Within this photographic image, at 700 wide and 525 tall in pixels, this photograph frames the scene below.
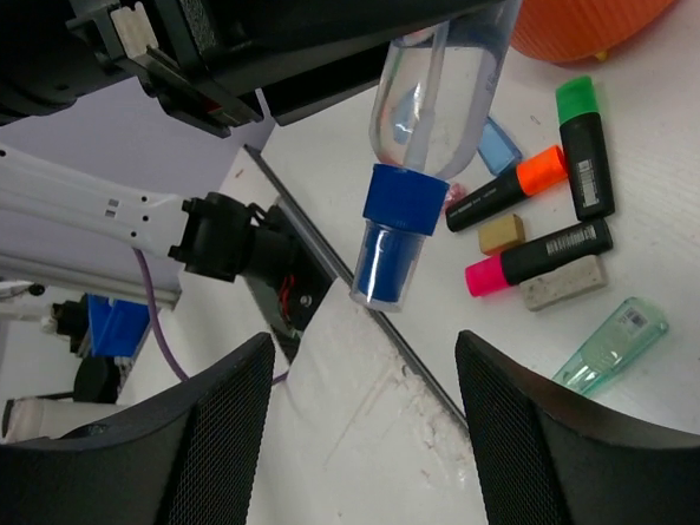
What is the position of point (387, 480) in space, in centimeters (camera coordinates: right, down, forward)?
(3.1, 17.9, 37.4)

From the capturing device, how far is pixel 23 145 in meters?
0.66

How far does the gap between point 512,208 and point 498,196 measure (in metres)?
0.02

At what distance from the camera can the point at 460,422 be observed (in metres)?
0.34

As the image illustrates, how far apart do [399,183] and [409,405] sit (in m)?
0.29

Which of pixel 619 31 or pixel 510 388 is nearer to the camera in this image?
pixel 510 388

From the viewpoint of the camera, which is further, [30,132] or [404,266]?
[30,132]

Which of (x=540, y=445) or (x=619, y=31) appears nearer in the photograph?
(x=540, y=445)

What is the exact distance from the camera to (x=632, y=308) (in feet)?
0.85

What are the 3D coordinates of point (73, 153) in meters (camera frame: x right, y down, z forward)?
(-0.399, -0.157, 0.687)

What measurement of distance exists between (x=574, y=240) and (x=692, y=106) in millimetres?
105

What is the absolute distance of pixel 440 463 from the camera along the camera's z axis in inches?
13.34

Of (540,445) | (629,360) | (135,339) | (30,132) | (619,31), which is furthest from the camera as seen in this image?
(135,339)

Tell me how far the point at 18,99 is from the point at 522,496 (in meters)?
0.16

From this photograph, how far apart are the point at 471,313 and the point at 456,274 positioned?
0.04m

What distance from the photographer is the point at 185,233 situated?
1.547ft

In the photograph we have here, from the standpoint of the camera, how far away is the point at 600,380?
26.6 cm

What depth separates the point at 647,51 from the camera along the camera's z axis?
305 millimetres

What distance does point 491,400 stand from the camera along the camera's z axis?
10.6cm

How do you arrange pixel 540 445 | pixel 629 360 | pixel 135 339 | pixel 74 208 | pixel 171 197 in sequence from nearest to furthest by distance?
pixel 540 445 → pixel 629 360 → pixel 74 208 → pixel 171 197 → pixel 135 339

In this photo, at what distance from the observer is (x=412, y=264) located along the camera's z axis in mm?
132

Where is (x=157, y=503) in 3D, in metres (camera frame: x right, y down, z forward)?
(-0.028, 0.035, 0.068)

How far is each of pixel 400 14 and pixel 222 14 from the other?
39mm
